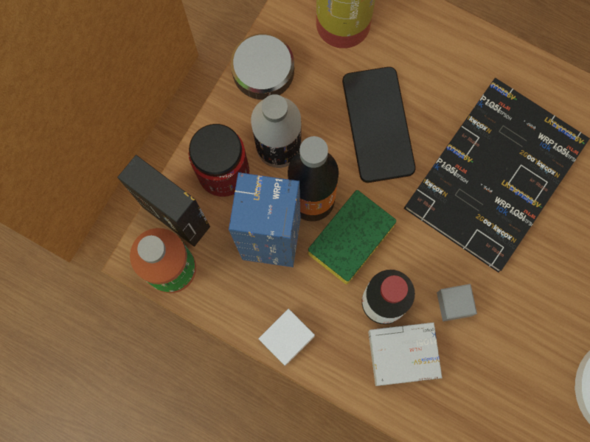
Input: Range to point [250, 43]? Give it in inches.
Output: Approximately 45.3 inches
Input: Please tell me the depth of the sponge seen at [352, 236] as seen from the camera. Give it in inches.
Output: Approximately 43.2 inches
Input: Using depth, how far is the bottle seen at [388, 296] from the box seen at [164, 200]? Give it in inches.
Output: Approximately 10.9 inches
Input: Range to the box seen at [164, 200]? Give it in inches.
Output: Approximately 38.5 inches
Input: For this image, is the book seen at [496, 174] less than 70 inches away from the camera?
Output: Yes
Input: Give the 3D distance separating the book seen at [496, 174] and the sponge seen at [352, 236]. Give it in inches.
Output: Approximately 8.3 inches
Input: What depth would a depth sensor at the camera report for the bottle seen at [388, 296]? Give it in inches.
Output: Approximately 38.4 inches
Input: Depth estimate for point [425, 370], please. Give it in inches.
Output: Approximately 42.0 inches
